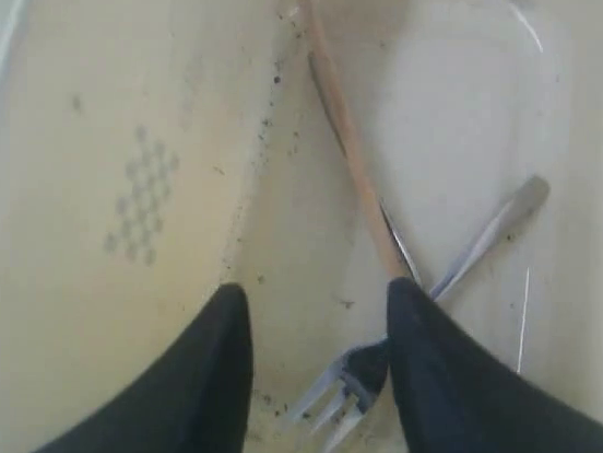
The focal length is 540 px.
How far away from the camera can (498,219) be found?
0.255 meters

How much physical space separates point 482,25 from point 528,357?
17.0 centimetres

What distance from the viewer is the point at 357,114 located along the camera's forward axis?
0.921 ft

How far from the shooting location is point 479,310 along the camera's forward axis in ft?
0.821

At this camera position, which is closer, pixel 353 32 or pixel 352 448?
pixel 352 448

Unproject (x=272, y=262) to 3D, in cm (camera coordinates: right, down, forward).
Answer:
(-1.4, 1.8, 26.7)

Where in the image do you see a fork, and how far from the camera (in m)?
(494, 230), 0.254 m

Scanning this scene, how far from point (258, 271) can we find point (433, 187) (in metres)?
0.096

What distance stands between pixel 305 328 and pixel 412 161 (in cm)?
9.8

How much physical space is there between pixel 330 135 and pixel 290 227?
0.177 ft

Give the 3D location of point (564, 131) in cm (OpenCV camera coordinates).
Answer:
(12.9, -4.6, 26.4)

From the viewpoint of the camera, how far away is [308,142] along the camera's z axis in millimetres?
282

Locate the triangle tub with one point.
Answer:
(121,187)

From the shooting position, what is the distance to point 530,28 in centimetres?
28.1

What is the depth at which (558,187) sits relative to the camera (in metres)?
0.258

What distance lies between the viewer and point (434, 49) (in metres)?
0.285

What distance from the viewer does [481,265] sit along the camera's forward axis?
0.839 feet
